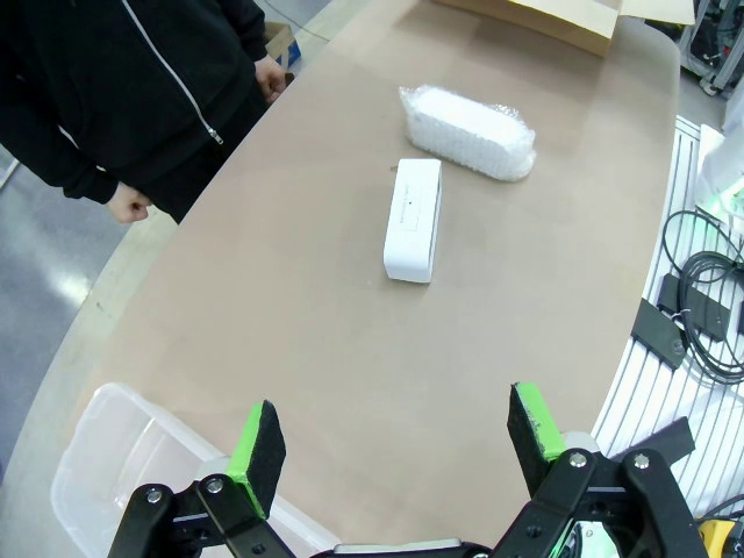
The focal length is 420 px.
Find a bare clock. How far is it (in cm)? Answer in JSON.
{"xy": [413, 222], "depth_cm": 43.7}
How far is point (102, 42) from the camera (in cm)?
43.6
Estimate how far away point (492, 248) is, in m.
0.491
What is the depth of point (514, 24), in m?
0.621
